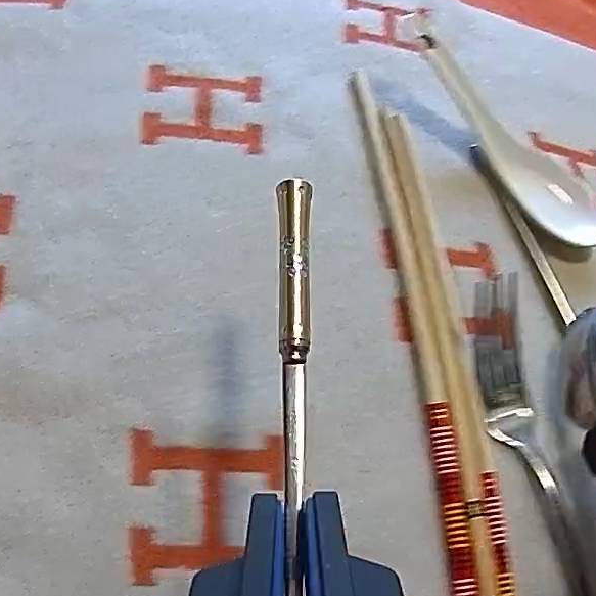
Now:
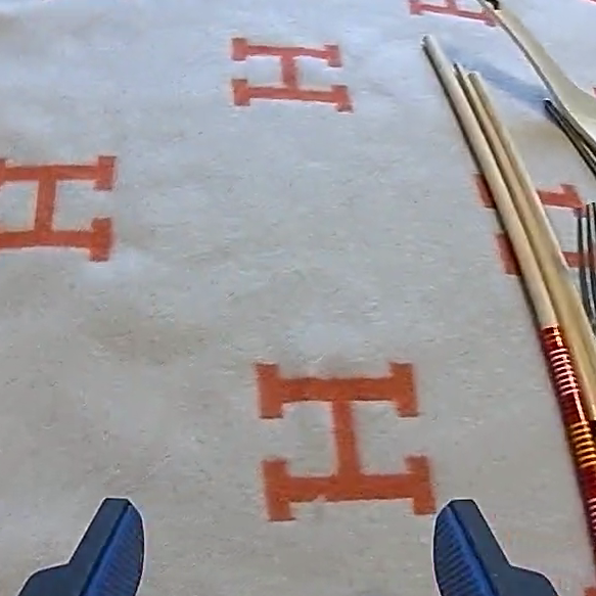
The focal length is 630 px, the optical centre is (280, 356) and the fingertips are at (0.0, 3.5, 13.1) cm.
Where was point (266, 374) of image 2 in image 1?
[140, 441]
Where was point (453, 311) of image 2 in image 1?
[337, 380]
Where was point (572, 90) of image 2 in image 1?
[501, 136]
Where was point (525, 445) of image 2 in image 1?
[396, 524]
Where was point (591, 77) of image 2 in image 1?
[528, 119]
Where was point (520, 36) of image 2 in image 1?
[451, 74]
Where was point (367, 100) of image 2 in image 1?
[282, 142]
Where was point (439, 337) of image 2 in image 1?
[320, 408]
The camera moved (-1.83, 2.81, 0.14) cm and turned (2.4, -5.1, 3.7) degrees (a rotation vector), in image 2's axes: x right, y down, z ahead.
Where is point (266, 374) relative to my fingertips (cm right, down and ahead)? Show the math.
Match in image 1: (140, 441)
Lens distortion: small
Corrected for the turn = (140, 441) rotated by (-2.4, 5.1, -3.7) degrees = (204, 474)
Disparity in y = 474 - 374 = 100 px
Pixels from centre = 474 - 356 = 118 px
Depth = (focal length * move down - pixels from centre * move ahead) / disparity = (630 * 2.81 - 118 * 0.14) / 100 = (1770.3 - 16.52) / 100 = 1753.78 / 100 = 17.5 cm
Right of the camera = (x - centre x) * depth / focal length = (266 - 280) * 17.5 / 630 = -0.4 cm
Down from the camera = (y - centre y) * depth / focal length = (374 - 356) * 17.5 / 630 = 0.5 cm
From the fingertips = (right, down, depth) - fingertips = (-0.4, 0.5, 17.5) - (0.0, 3.5, 13.1) = (-0.4, -3.0, 4.4) cm
Between the fingers? no
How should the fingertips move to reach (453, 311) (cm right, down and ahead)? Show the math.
Match in image 1: (337, 380)
Lens distortion: small
Corrected for the turn = (337, 380) rotated by (-2.4, 5.1, -3.7) degrees = (397, 401)
Disparity in y = 401 - 311 = 90 px
Pixels from centre = 401 - 356 = 45 px
Depth = (focal length * move down - pixels from centre * move ahead) / disparity = (630 * 2.81 - 45 * 0.14) / 90 = (1770.3 - 6.3) / 90 = 1764 / 90 = 19.6 cm
Right of the camera = (x - centre x) * depth / focal length = (453 - 280) * 19.6 / 630 = 5.4 cm
Down from the camera = (y - centre y) * depth / focal length = (311 - 356) * 19.6 / 630 = -1.4 cm
From the fingertips = (right, down, depth) - fingertips = (5.4, -1.4, 19.6) - (0.0, 3.5, 13.1) = (5.4, -4.9, 6.5) cm
Between the fingers? no
